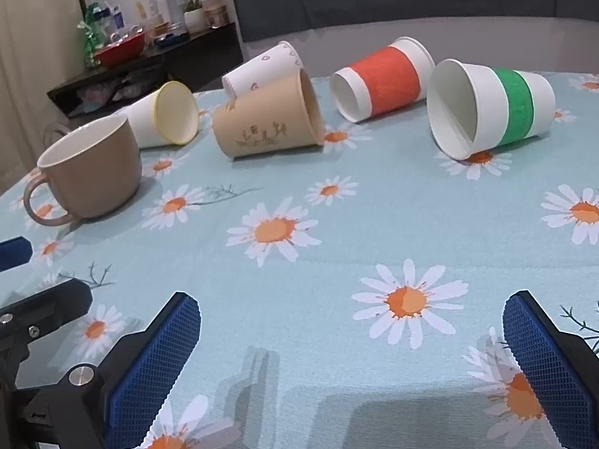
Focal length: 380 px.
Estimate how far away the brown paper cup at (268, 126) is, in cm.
32.7
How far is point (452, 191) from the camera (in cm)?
24.8
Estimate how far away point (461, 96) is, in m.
0.292
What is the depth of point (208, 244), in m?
0.237
